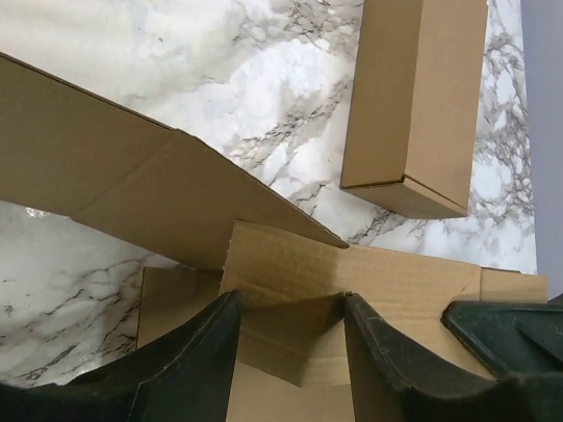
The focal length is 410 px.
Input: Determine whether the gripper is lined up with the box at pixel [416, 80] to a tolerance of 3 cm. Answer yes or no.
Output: No.
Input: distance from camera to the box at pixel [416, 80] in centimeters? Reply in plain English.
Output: I'd say 25.5 cm.
